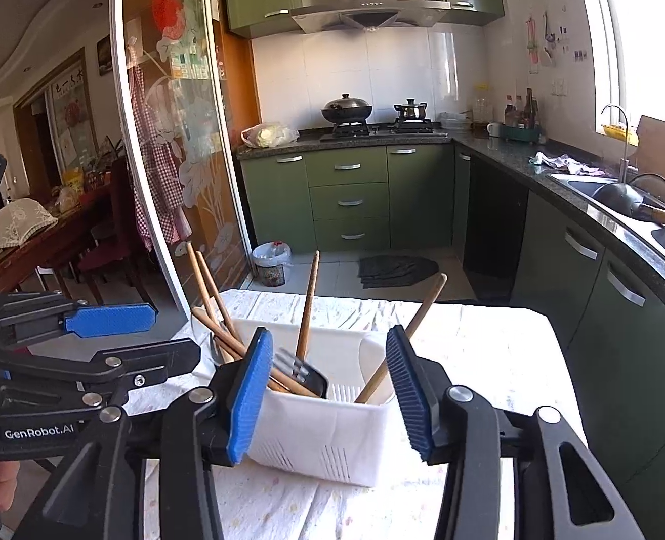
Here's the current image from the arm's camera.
checking depth order, the point at (314,1) or the point at (543,456) nearer the camera?
Answer:
the point at (543,456)
How far are the point at (257,359) and the point at (401,270) from each other?
Answer:
186 centimeters
Which one's nearer, the point at (381,378) or the point at (257,359)?
Answer:
the point at (257,359)
Can you tell how far the point at (241,24) is from the camera?
Answer:
144 centimeters
What distance separates the point at (115,189) from the camera?
Answer:
133 centimeters
Tell me how far it is between the point at (241,24) and the point at (381,378).
Answer:
211 centimeters
How far away does the point at (401,270) sit from the point where this was shot?
Answer:
190 centimeters
I'd like to know the distance between the point at (314,1) and the point at (115,189).
Answer:
184 centimeters
